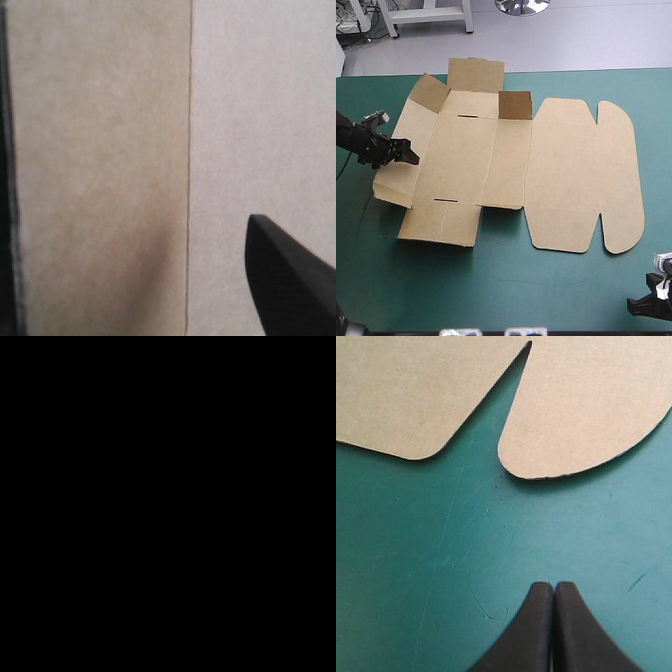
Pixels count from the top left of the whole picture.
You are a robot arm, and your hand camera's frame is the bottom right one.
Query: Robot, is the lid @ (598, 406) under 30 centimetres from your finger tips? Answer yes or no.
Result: Yes
